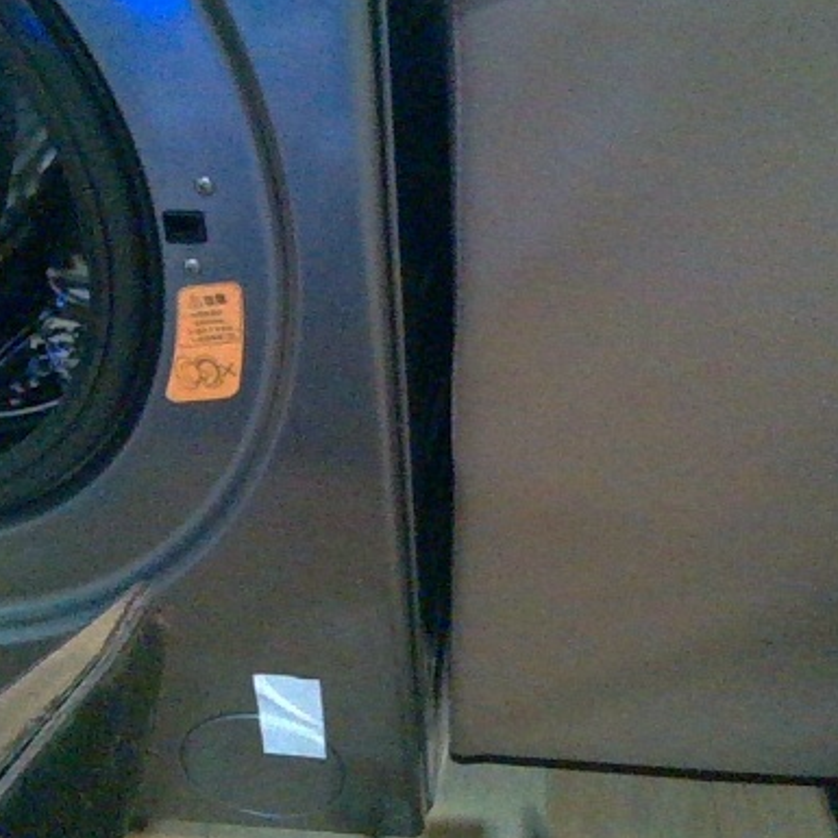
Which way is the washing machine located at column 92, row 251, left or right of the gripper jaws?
Left, judging by the image.
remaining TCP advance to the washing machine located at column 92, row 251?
That'd be 29.8 cm.
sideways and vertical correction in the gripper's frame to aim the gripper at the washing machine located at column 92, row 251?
Shift 16.2 cm to the left and 6.8 cm down.
